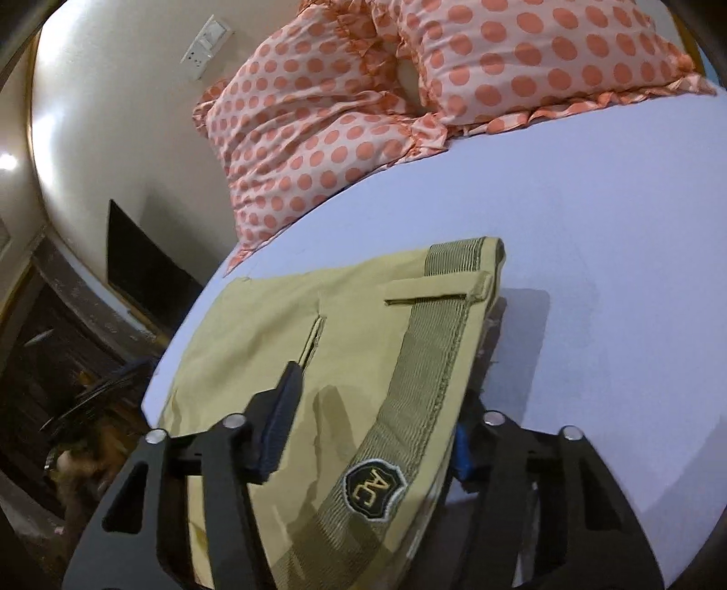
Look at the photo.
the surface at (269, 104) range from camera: 40.3 cm
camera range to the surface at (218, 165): 66.1 cm
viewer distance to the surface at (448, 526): 6.9 cm
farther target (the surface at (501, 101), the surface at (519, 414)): The surface at (501, 101)
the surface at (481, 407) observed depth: 8.0 cm
